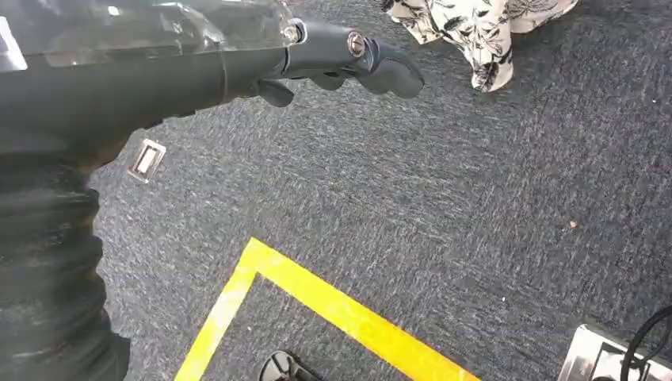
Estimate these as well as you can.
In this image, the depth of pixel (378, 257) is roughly 65.0cm.
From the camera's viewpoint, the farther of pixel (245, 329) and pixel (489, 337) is pixel (245, 329).
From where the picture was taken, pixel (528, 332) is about 51.5cm away.
